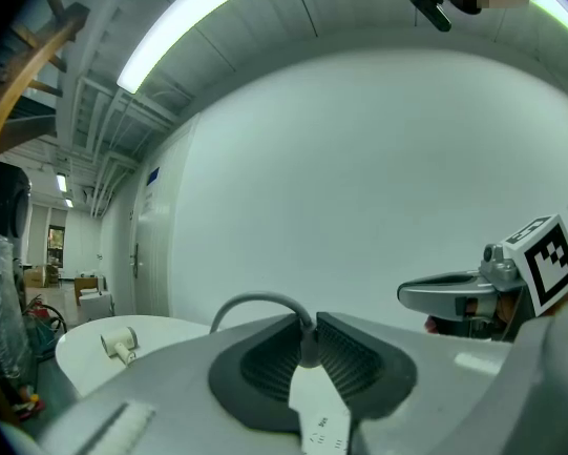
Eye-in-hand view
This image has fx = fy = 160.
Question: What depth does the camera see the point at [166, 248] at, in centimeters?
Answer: 89.7 cm

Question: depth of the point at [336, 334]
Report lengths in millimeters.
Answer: 77 mm

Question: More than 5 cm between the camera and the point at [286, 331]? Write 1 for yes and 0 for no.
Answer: 1

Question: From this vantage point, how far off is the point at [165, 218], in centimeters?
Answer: 96.0 cm

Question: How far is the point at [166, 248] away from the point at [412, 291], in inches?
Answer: 46.0 in

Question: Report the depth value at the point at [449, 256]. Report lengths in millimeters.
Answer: 289 mm

